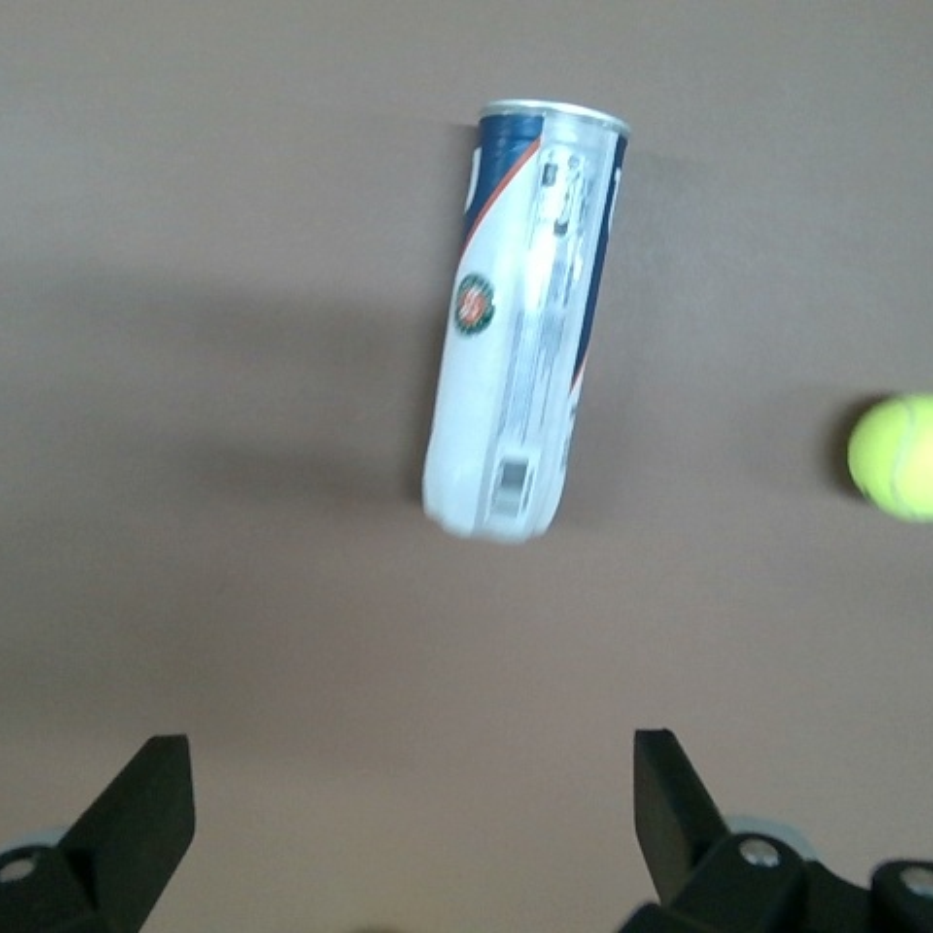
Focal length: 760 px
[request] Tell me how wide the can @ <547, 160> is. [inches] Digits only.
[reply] 2.8
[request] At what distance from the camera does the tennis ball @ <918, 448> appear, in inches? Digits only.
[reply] 15.1
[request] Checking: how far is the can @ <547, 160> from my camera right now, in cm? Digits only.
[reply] 33.8
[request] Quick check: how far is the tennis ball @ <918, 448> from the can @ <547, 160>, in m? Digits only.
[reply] 0.239
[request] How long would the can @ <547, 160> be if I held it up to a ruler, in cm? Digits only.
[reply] 20.8
